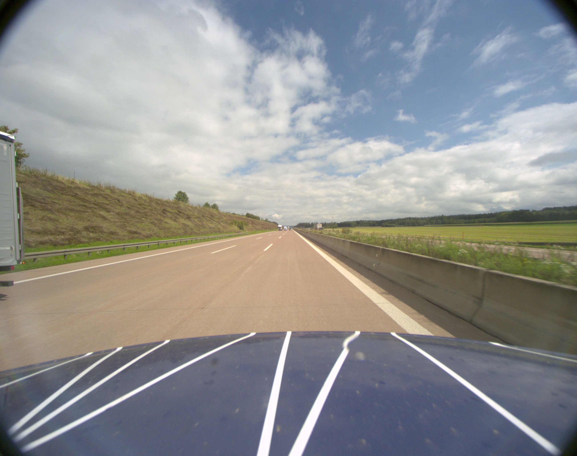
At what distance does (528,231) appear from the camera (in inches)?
2469

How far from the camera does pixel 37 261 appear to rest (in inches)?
203

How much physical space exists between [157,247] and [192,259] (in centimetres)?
1346

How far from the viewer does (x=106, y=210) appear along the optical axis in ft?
79.3

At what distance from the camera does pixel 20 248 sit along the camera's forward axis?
4864 millimetres

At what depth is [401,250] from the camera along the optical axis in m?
6.78

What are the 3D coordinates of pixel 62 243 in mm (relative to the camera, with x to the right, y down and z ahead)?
(-17306, 975, 15454)

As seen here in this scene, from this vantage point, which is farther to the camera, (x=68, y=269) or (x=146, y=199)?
(x=146, y=199)

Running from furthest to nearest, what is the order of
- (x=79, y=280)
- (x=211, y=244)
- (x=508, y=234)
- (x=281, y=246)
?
1. (x=508, y=234)
2. (x=211, y=244)
3. (x=281, y=246)
4. (x=79, y=280)

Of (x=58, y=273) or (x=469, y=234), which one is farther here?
(x=469, y=234)

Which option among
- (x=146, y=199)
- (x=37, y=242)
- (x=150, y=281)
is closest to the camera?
(x=37, y=242)

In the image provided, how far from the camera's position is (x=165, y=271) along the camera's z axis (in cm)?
852

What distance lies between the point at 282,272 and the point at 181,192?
6596 centimetres

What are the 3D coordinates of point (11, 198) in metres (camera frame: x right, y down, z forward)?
(-6.49, -0.73, 4.73)

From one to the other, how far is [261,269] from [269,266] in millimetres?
588

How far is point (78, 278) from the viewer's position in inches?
310

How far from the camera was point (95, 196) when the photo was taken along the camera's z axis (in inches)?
1021

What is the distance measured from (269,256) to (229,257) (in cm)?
247

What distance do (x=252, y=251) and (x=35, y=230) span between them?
1048 cm

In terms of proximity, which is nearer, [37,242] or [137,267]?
[37,242]

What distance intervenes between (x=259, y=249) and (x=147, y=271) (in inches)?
318

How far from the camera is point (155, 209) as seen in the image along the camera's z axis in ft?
118

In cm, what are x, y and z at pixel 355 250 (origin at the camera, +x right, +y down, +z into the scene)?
(296, 92, 916)
